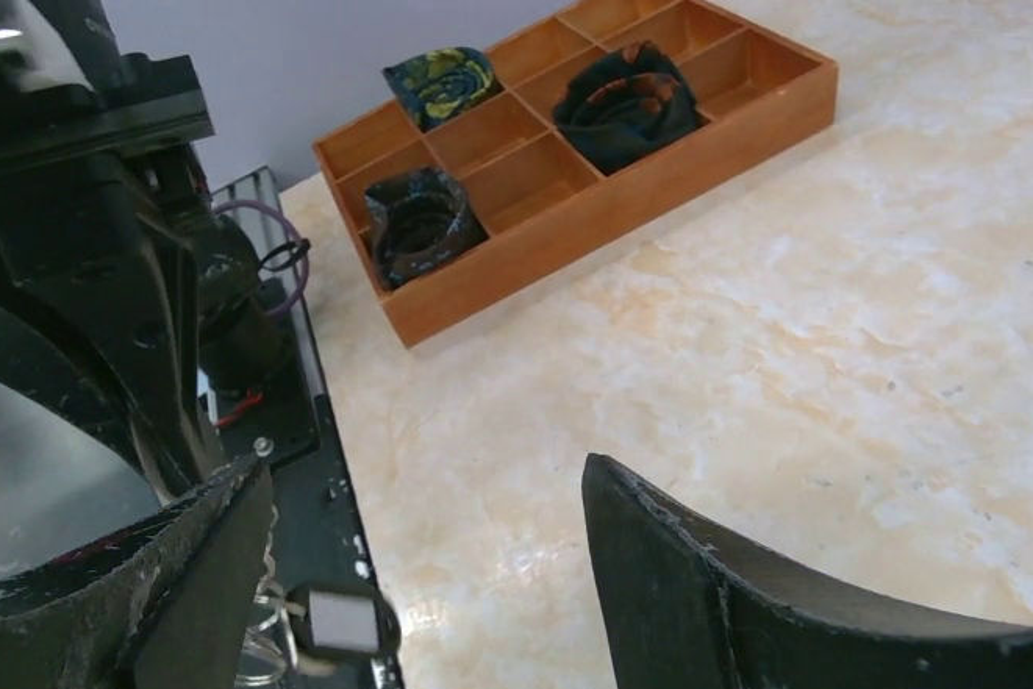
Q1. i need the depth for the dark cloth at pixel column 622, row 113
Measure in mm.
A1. 480 mm, roughly.

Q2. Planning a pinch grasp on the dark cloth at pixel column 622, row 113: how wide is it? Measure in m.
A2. I'd put it at 0.090 m.

